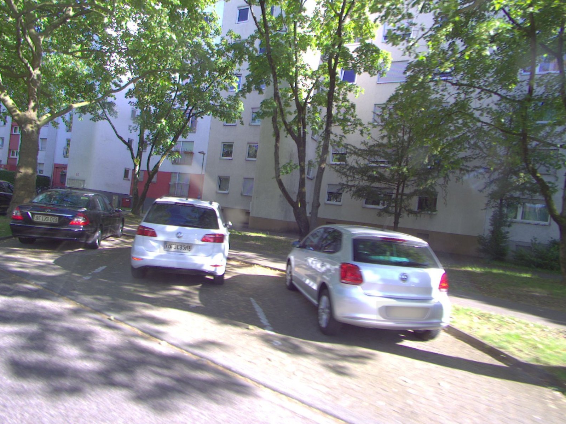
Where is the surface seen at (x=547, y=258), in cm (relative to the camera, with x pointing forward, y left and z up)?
(1658, -1240, -210)

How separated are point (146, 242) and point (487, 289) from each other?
9.04 metres

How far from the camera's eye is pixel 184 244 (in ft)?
19.9

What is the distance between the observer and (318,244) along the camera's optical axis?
5671mm

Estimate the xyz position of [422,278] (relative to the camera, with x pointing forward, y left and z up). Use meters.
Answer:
(4.36, -1.73, -0.79)

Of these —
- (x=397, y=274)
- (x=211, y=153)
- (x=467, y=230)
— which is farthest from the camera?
(x=211, y=153)

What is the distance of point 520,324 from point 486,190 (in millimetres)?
17313

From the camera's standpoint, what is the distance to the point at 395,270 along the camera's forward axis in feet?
14.3

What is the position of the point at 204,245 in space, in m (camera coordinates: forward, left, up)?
(6.19, 1.39, -0.58)

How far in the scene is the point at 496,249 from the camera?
18433mm

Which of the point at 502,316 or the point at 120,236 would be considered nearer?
the point at 502,316

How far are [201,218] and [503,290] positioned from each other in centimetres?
870

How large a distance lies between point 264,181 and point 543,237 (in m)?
16.4

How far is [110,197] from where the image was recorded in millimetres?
31655

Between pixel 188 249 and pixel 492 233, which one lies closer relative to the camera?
pixel 188 249

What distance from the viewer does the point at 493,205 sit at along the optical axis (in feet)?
68.5

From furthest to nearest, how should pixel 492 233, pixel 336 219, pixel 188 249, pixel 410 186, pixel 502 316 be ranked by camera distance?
pixel 336 219, pixel 410 186, pixel 492 233, pixel 502 316, pixel 188 249

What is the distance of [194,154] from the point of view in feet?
100

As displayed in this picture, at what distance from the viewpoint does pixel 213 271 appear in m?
6.20

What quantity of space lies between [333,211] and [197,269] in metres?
19.6

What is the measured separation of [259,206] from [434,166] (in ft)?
35.0

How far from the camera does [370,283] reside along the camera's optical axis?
14.1 ft

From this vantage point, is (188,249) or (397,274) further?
(188,249)
